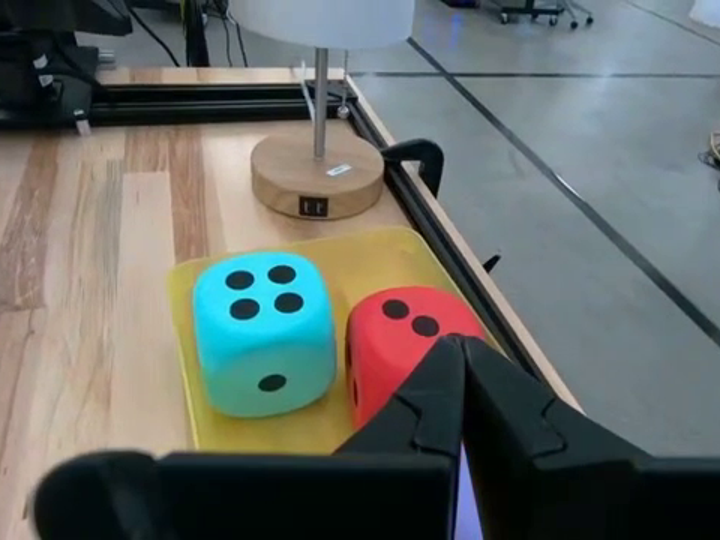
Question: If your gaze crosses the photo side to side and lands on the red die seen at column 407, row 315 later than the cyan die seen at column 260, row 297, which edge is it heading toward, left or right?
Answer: right

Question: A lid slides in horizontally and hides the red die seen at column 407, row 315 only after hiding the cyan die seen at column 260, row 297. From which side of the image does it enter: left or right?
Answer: left

